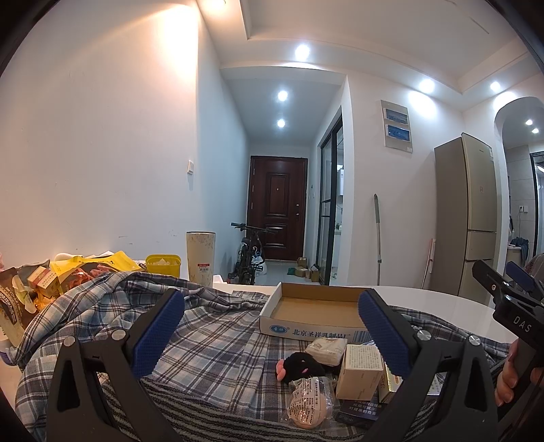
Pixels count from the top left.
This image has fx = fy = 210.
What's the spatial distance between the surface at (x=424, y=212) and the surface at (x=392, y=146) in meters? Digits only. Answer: 0.68
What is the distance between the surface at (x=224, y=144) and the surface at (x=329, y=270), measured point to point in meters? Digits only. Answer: 2.07
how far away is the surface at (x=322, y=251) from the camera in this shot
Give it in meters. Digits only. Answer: 3.04
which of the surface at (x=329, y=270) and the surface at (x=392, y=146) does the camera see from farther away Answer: surface at (x=329, y=270)
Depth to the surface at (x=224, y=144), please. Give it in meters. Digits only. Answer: 2.21
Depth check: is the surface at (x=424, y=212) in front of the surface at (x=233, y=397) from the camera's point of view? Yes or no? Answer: No
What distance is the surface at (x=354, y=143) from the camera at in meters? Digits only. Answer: 1.57
